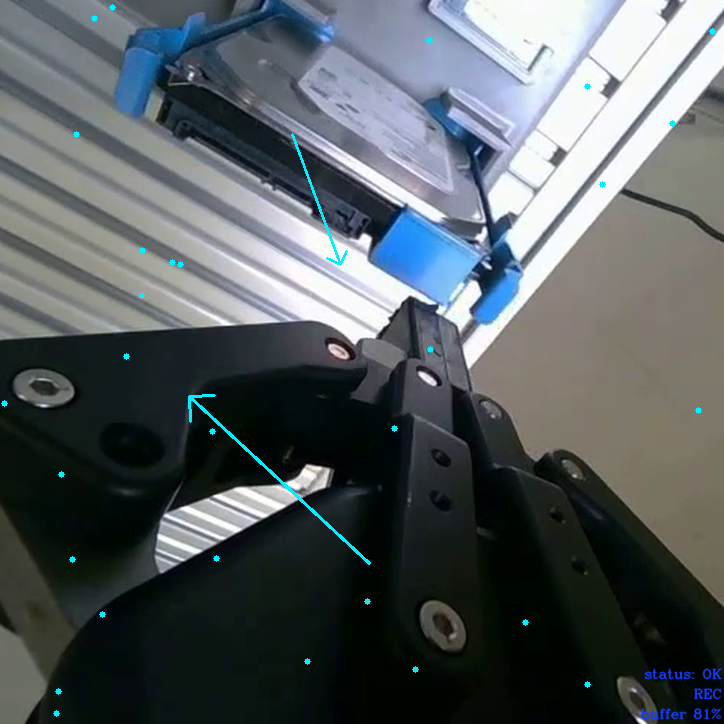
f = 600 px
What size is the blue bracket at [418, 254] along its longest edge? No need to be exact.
1in
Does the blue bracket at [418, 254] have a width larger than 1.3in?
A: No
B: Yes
A
